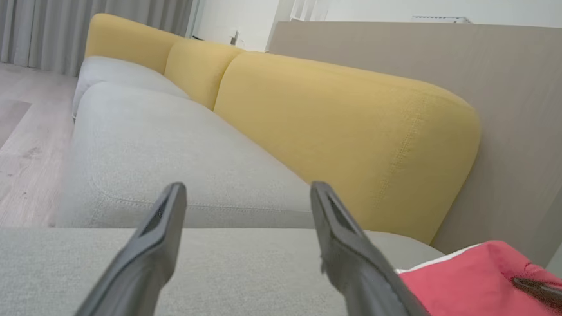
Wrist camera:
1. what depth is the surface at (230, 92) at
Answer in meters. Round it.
1.5
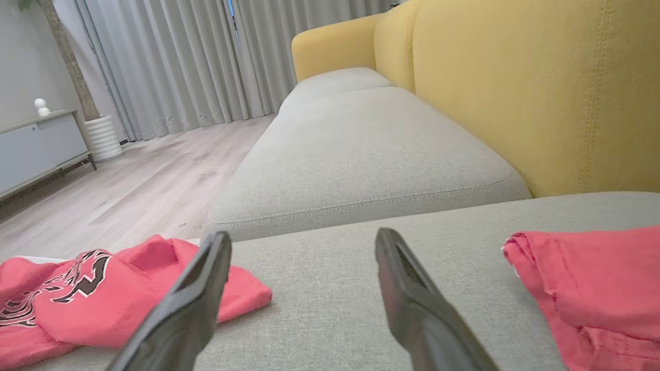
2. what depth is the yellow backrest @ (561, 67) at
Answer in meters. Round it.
0.5
